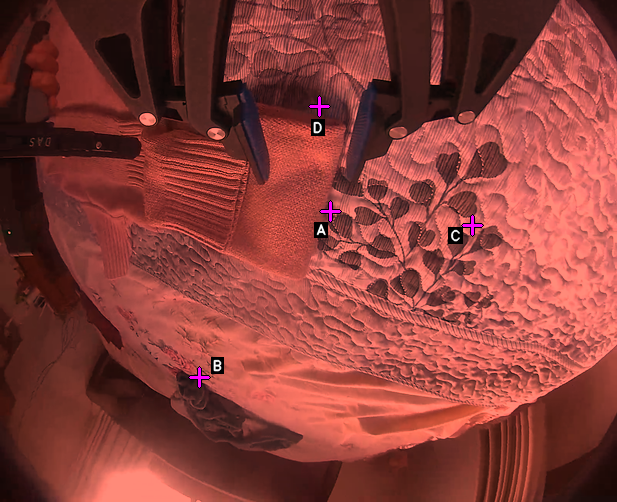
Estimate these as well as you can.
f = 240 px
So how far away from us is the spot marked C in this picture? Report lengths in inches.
approximately 5.7 in
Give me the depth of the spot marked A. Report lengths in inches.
approximately 7.3 in
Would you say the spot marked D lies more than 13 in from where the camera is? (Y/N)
N
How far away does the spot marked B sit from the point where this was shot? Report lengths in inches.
approximately 25.2 in
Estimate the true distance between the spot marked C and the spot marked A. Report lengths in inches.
approximately 4.5 in
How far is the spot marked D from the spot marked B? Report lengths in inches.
approximately 33.0 in
